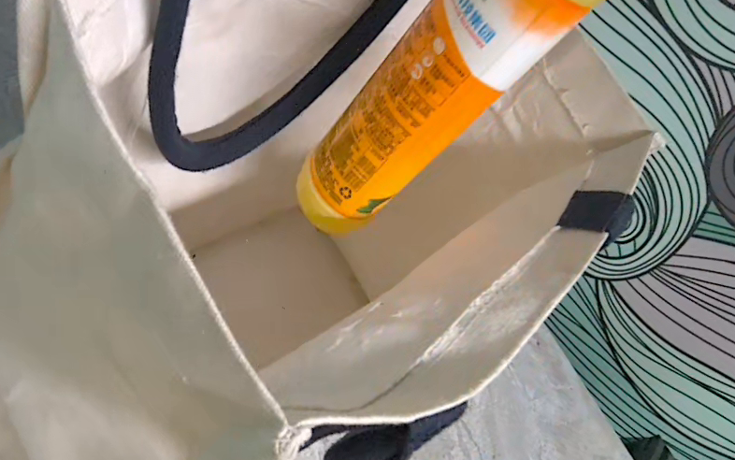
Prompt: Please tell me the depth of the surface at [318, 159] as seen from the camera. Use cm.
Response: Roughly 38.2 cm.

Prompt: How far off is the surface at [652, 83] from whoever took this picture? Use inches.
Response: The camera is 26.8 in from the surface at [652, 83].

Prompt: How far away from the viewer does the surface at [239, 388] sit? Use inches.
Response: Depth: 6.2 in.

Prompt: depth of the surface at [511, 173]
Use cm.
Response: Estimated at 43.1 cm.

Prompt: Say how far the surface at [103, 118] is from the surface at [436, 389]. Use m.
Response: About 0.140 m, straight-line.

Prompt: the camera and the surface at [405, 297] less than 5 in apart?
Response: No.

